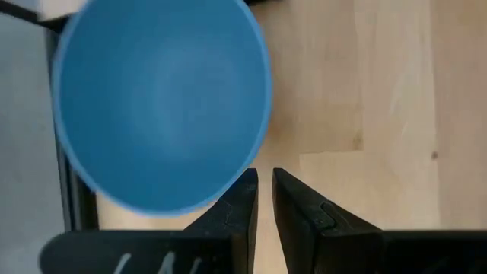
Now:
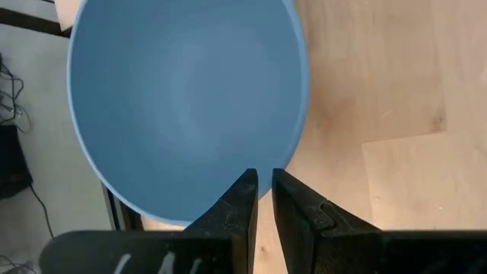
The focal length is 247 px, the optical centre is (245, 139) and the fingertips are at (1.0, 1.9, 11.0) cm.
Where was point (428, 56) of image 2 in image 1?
[353, 90]
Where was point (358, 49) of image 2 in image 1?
[303, 77]
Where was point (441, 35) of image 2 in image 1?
[364, 75]
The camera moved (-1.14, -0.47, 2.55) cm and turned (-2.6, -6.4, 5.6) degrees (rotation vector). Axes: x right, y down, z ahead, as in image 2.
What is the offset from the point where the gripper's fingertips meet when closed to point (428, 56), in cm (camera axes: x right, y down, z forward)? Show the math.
Match in image 1: (353, 90)
Lens distortion: small
Without the rotation = (353, 90) rotated by (2.6, 6.4, -5.6) degrees = (383, 63)
Parallax in x = 383 - 428 = -45 px
Pixels from centre = 383 - 245 = 138 px
Depth = (focal length * move right - pixels from centre * move ahead) / parallax = (247 * (-1.14) - 138 * 2.55) / (-45) = (-281.58 - 351.9) / (-45) = -633.48 / (-45) = 14.1 cm
Right of the camera ≈ 10.6 cm
Down from the camera ≈ -4.8 cm
Offset = (right, down, depth) - fingertips = (10.6, -4.8, 14.1) - (1.0, 1.9, 11.0) = (9.6, -6.7, 3.1) cm
Between the fingers? no
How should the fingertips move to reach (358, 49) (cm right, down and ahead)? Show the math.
Match in image 1: (303, 77)
Lens distortion: small
Without the rotation = (303, 77) rotated by (2.6, 6.4, -5.6) degrees = (327, 56)
Parallax in x = 327 - 358 = -31 px
Pixels from centre = 327 - 245 = 82 px
Depth = (focal length * move right - pixels from centre * move ahead) / parallax = (247 * (-1.14) - 82 * 2.55) / (-31) = (-281.58 - 209.1) / (-31) = -490.68 / (-31) = 15.8 cm
Right of the camera = (x - centre x) * depth / focal length = (358 - 245) * 15.8 / 247 = 7.2 cm
Down from the camera = (y - centre y) * depth / focal length = (49 - 139) * 15.8 / 247 = -5.8 cm
Offset = (right, down, depth) - fingertips = (7.2, -5.8, 15.8) - (1.0, 1.9, 11.0) = (6.2, -7.7, 4.8) cm
Between the fingers? no
